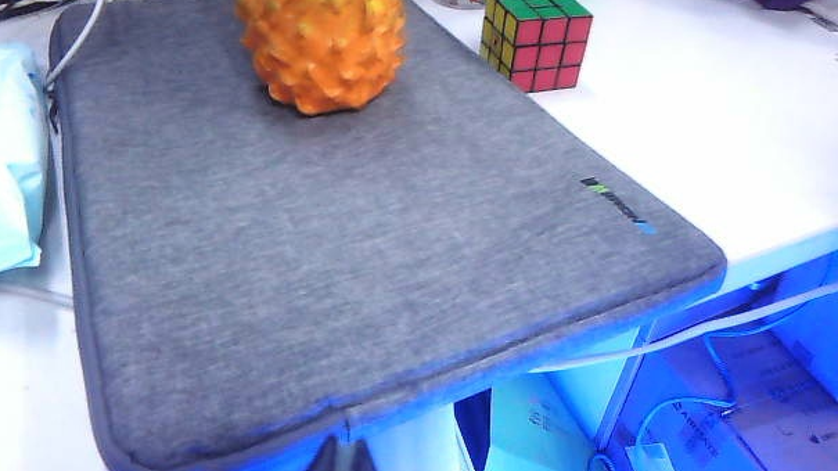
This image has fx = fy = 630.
gripper advance to level with the cube at 535,32 (cm) ... 37
the cube at 535,32 horizontal side vs hand ... right
